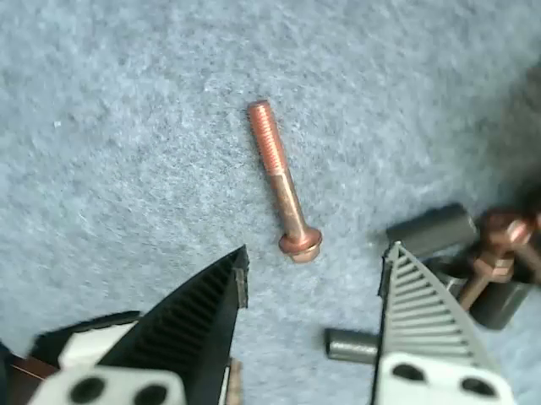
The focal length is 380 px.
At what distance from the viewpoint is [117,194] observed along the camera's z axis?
181mm

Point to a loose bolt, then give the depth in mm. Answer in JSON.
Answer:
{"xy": [282, 180], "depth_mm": 162}

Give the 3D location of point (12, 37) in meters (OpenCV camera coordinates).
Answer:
(-0.100, -0.064, 0.147)

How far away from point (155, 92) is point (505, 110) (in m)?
0.135

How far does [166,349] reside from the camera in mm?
86

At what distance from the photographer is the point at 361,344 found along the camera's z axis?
0.696ft

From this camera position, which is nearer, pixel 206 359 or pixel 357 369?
pixel 206 359

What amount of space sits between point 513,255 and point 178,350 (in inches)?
5.97

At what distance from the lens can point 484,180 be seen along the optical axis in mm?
160

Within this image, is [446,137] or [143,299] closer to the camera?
[446,137]

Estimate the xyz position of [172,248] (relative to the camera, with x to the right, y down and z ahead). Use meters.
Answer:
(-0.050, 0.023, 0.196)

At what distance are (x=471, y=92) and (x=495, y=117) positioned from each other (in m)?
0.015

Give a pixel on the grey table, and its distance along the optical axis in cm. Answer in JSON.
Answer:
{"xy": [127, 126], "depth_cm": 16.2}

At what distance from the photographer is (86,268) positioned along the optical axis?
0.210 metres

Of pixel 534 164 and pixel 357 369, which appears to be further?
pixel 357 369

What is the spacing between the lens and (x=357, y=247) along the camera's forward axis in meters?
0.185

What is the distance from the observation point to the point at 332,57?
140 mm

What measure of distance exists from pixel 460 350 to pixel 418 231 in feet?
0.310

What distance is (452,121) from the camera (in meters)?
0.148
